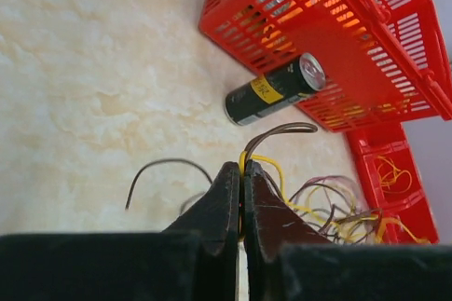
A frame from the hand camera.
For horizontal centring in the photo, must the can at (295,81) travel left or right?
left
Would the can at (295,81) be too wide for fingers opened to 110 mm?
nope
